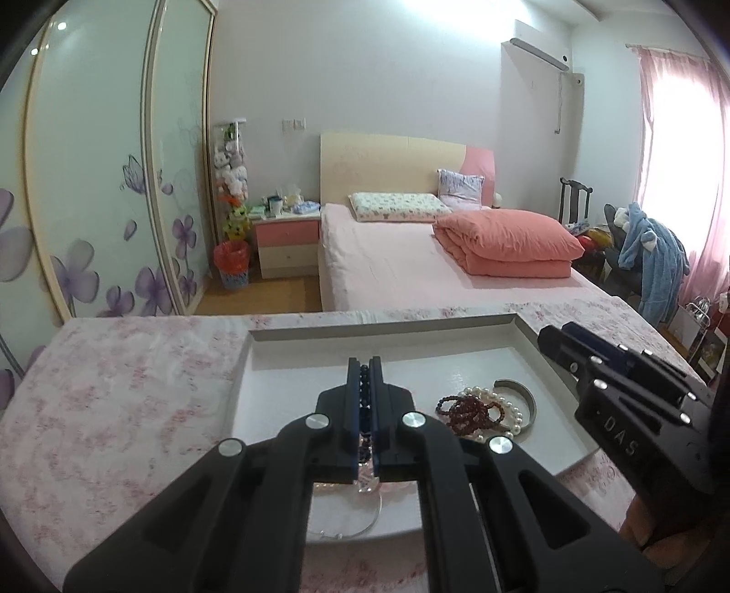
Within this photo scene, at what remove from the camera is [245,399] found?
9.04 inches

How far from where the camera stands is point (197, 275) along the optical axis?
5.522ft

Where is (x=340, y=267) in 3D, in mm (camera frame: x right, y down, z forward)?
(-103, -132, 1201)

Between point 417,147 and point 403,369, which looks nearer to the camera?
point 403,369

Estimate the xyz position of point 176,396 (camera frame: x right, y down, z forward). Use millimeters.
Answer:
(-191, 101, 227)

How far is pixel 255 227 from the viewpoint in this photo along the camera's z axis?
175.9 centimetres

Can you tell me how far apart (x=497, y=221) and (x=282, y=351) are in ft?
3.974

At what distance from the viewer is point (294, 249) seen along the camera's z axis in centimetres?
188.5

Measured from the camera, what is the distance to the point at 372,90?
169.6 cm

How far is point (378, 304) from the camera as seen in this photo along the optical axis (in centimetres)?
96.9

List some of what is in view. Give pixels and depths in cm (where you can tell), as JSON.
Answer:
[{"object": "white tray", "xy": [383, 335], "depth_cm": 30.3}, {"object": "black bead strand", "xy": [363, 392]}]

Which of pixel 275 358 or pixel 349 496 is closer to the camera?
pixel 349 496

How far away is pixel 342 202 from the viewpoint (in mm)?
2045

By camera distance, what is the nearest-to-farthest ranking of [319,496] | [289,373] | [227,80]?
[319,496]
[289,373]
[227,80]

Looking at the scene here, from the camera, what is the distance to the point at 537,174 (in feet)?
7.328

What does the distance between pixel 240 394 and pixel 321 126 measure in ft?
6.836

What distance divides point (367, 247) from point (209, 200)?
136.2 cm

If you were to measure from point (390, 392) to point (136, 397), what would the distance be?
0.949ft
